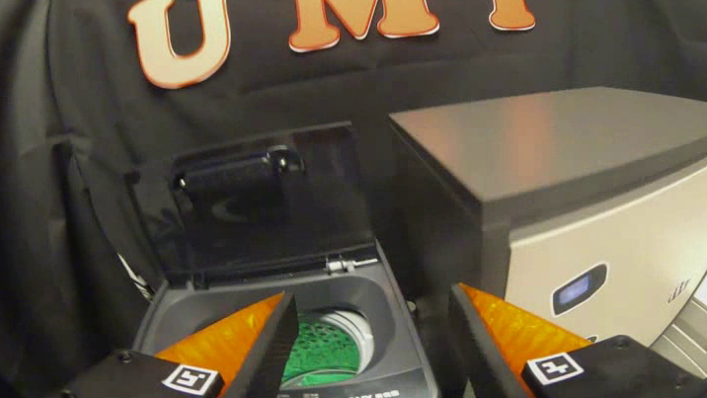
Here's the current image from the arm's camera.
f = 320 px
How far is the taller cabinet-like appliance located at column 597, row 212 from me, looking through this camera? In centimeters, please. 18.1 centimeters
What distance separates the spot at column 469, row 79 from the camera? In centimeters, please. 68.4 centimeters
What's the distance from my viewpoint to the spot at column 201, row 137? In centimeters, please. 69.2 centimeters
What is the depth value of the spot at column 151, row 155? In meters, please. 0.699 meters
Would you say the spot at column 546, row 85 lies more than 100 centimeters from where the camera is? no
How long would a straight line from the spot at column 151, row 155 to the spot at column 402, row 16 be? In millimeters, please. 741 millimeters
